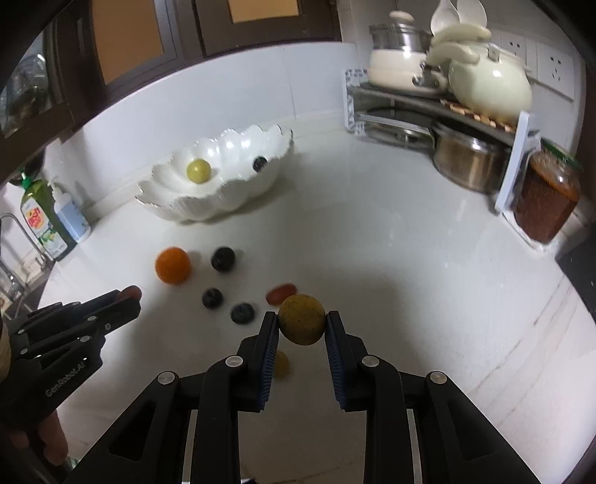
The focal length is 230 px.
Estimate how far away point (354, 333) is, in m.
0.183
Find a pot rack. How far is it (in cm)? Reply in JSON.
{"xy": [361, 96], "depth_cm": 42.8}
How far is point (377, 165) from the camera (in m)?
0.376
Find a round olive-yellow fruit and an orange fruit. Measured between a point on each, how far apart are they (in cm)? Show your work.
Round olive-yellow fruit: pixel (301, 315), depth ≈ 11.2 cm
Orange fruit: pixel (172, 264), depth ≈ 22.9 cm
Offset across the image ≈ 14.5 cm
Depth offset = 22.9 - 11.2 = 11.7 cm
Distance = √(offset across the image² + depth offset²) = √(14.5² + 11.7²) = 18.6 cm
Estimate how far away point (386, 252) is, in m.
0.238
